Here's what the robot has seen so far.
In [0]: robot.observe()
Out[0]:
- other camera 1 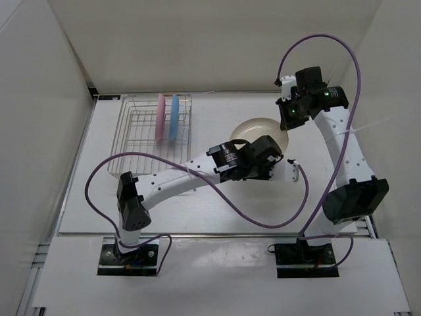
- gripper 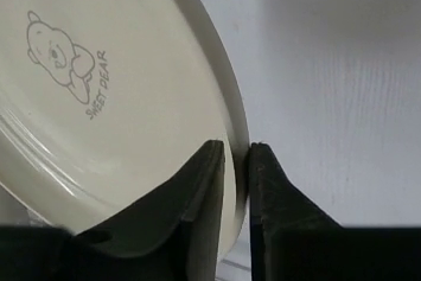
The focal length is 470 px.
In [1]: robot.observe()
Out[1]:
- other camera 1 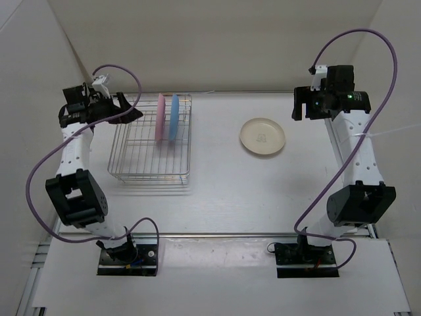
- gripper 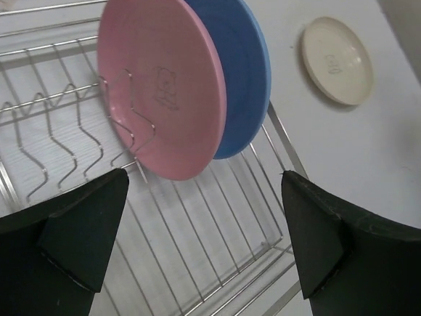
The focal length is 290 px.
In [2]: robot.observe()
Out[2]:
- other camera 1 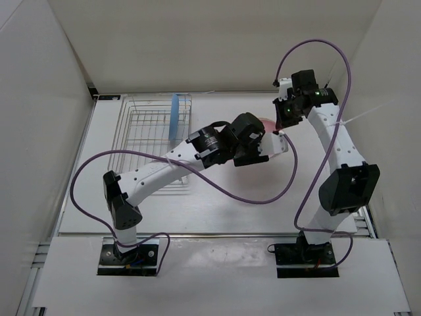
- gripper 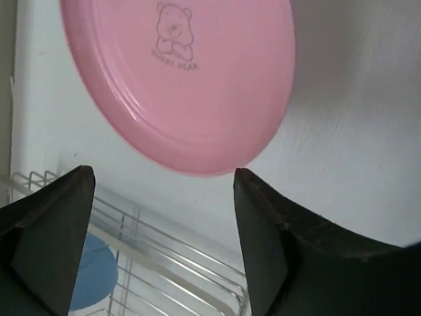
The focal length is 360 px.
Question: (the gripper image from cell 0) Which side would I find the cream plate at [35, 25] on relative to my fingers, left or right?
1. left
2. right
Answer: 1. left

